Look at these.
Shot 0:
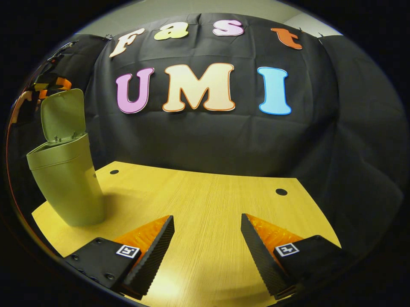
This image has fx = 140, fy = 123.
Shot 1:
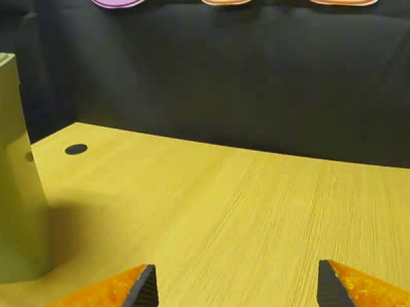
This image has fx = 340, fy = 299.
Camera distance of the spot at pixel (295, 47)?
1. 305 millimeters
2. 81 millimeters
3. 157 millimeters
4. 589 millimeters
4
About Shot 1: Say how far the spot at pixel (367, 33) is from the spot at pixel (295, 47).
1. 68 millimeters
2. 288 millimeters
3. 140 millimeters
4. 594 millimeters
3
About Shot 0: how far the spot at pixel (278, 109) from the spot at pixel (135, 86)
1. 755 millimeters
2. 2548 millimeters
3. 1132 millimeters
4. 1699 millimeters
1
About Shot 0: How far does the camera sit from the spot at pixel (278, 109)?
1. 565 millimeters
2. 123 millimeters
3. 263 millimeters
1
